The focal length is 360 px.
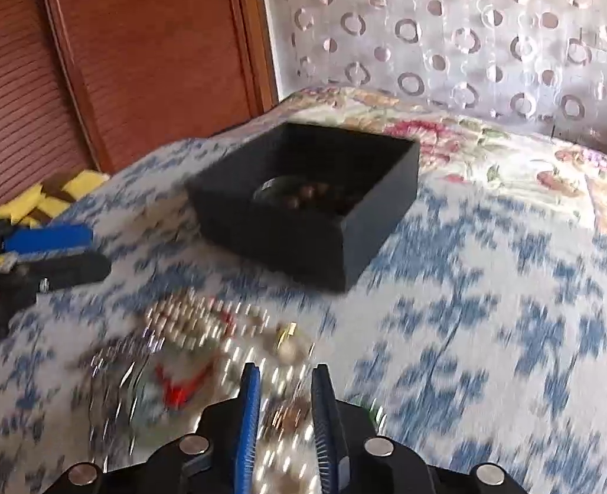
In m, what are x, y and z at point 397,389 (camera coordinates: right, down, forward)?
(0.049, 0.071, 0.171)

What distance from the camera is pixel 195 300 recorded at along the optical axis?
226 millimetres

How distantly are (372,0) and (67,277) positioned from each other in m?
2.17

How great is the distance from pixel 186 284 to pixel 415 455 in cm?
21.2

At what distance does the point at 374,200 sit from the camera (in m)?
0.21

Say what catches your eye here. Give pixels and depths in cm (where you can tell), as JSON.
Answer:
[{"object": "yellow plush toy", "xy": [50, 196], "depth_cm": 59.1}, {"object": "black open box", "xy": [287, 247], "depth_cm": 22.3}, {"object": "dark bead bracelet", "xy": [306, 193]}]

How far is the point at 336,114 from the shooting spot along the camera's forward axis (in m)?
1.27

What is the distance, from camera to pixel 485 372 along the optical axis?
0.557ft

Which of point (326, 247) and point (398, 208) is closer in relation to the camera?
point (326, 247)

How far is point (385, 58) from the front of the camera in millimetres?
1898

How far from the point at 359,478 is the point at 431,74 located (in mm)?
2162

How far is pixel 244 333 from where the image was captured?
8.26 inches

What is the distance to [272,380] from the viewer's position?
17.0cm

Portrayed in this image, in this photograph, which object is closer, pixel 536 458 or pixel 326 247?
pixel 536 458

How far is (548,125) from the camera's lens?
63.29 inches

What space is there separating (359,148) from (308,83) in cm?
219.2

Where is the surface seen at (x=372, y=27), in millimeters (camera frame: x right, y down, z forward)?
(407, -1282, 1813)

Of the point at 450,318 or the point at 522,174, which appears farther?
the point at 522,174
